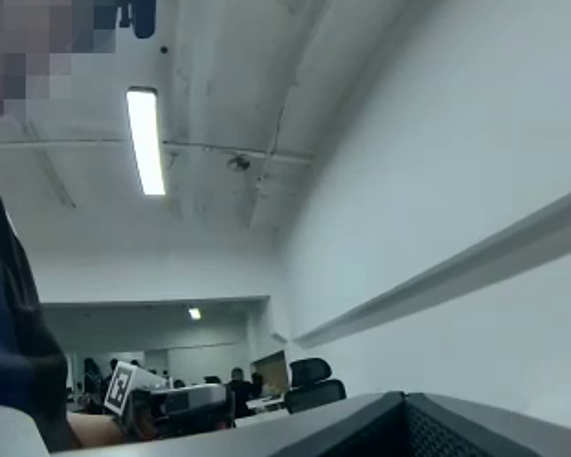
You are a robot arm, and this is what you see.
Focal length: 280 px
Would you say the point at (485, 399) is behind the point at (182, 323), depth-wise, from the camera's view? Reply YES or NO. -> NO
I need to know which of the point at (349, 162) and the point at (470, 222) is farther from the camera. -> point at (349, 162)
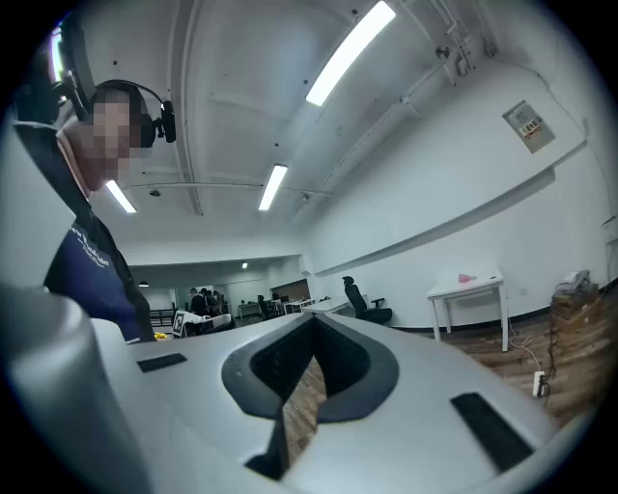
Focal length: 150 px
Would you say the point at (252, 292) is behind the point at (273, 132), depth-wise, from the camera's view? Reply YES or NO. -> YES
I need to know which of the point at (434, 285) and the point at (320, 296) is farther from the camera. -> point at (320, 296)
